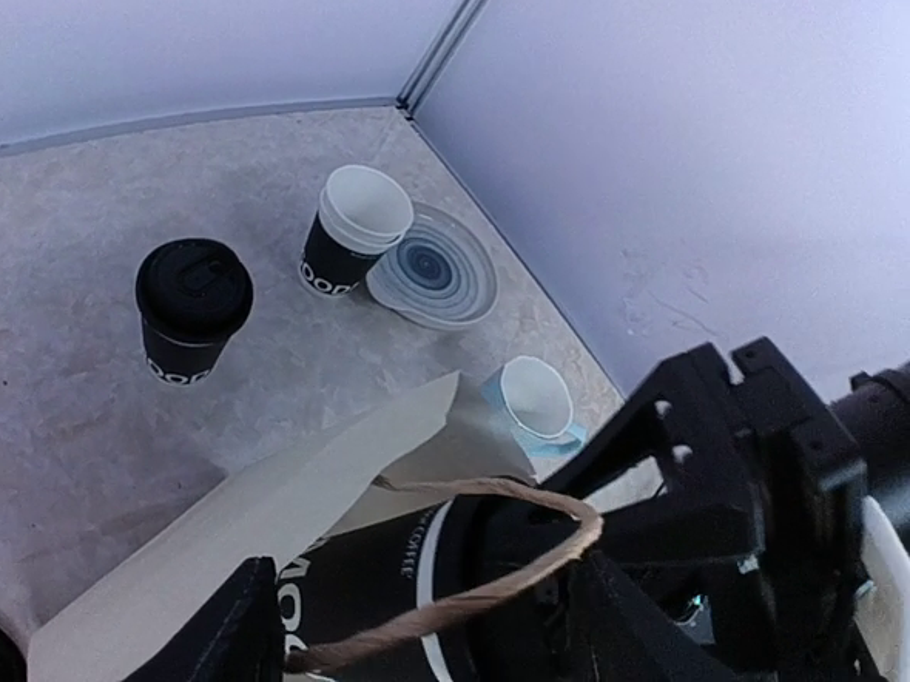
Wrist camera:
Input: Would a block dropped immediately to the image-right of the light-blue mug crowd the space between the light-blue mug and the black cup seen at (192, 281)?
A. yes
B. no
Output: B
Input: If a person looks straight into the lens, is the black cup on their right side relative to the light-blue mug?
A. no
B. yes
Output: B
